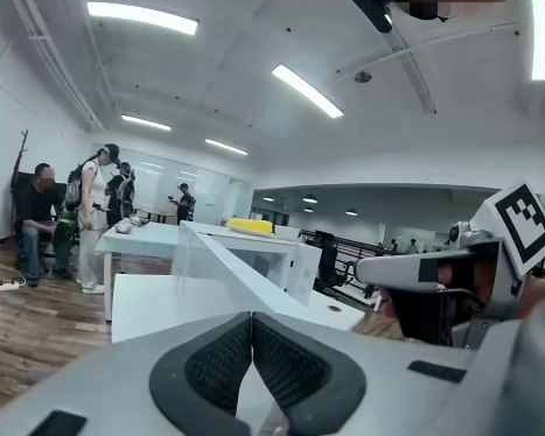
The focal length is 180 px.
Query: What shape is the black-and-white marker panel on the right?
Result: Square
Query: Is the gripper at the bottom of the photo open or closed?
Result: It looks closed.
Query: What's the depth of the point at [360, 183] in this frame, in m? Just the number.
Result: 3.24
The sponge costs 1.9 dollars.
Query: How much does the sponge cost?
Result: The sponge costs 1.9 dollars.
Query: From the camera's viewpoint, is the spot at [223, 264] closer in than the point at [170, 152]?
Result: yes
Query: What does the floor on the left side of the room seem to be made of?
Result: It seems to be made of wood or wood-look planks.
